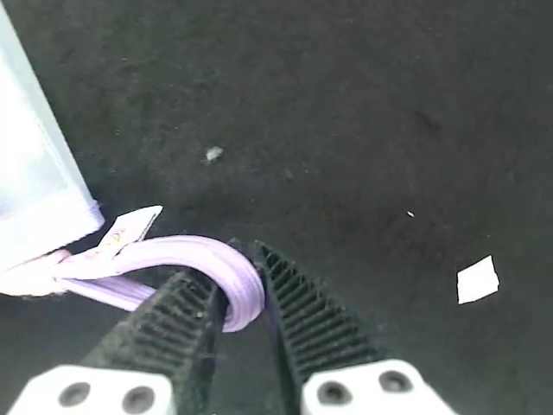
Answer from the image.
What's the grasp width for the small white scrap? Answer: 23 millimetres
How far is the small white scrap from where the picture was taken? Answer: 220 millimetres
